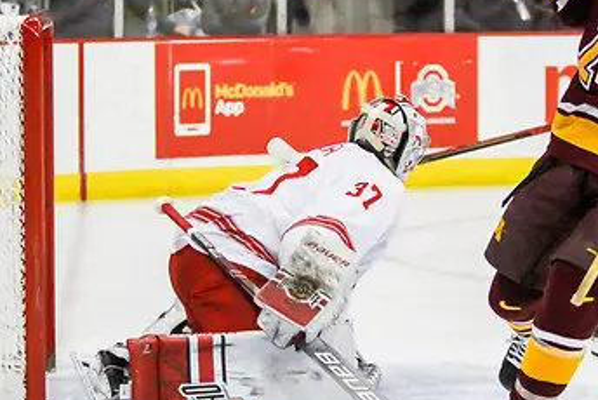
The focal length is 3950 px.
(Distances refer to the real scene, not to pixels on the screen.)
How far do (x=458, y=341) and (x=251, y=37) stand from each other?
702 centimetres

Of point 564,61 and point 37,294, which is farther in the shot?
point 564,61

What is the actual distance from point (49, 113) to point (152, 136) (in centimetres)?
742

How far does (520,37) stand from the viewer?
1814 cm

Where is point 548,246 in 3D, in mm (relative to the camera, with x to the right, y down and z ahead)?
(490, 90, 7753)

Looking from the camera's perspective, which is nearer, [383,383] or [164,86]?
[383,383]

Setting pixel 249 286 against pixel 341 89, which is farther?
pixel 341 89

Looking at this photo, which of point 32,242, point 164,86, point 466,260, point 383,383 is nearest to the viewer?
point 32,242

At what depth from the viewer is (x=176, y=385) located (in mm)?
8080

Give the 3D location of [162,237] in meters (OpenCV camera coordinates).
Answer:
(-0.50, 0.14, 14.42)

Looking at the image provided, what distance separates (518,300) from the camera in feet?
26.2

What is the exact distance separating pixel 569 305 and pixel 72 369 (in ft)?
7.69

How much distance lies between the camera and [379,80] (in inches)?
699

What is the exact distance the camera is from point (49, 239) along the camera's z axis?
930 centimetres

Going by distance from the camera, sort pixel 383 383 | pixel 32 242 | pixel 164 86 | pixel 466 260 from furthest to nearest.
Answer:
pixel 164 86
pixel 466 260
pixel 383 383
pixel 32 242

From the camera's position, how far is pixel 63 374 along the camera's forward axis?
918 centimetres

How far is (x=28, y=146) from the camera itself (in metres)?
7.71

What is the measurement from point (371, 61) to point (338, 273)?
32.5 ft

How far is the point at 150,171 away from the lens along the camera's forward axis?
1685cm

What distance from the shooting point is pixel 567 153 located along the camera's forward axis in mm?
7774

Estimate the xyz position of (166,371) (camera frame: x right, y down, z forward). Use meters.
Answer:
(-0.27, 0.35, 8.07)

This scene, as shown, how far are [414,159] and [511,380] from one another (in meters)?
0.61

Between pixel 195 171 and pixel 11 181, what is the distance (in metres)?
9.08
